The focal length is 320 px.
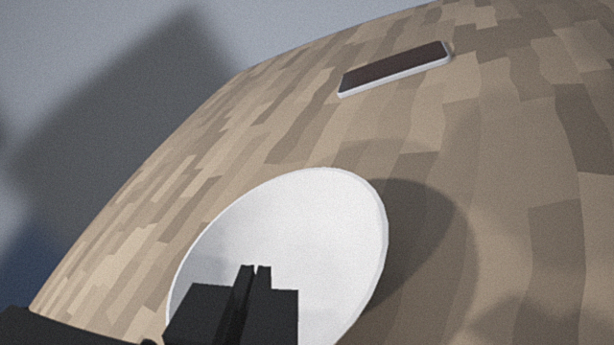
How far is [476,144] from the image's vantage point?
0.217 metres

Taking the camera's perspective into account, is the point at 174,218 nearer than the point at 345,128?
No

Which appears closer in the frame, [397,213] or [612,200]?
[612,200]

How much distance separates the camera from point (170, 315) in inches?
7.23

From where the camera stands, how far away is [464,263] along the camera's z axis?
15.4cm

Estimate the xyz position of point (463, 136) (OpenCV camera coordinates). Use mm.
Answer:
(125, -29, 230)

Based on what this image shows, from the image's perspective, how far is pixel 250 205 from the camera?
0.253 metres

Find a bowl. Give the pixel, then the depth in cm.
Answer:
[300, 245], 22.7 cm

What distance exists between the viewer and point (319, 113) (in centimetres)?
39.9

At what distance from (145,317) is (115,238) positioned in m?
0.254

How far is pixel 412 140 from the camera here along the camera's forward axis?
0.857 ft

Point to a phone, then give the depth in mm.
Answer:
(393, 68), 375 mm

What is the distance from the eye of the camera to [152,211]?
1.461ft

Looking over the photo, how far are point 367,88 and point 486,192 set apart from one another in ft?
0.771

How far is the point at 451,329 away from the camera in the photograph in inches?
5.15

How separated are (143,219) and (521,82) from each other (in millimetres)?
517

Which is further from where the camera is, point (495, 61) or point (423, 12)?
point (423, 12)

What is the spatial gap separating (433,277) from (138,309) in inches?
10.89

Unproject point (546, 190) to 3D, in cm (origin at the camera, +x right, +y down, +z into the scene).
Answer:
(14.6, 1.1, 15.4)
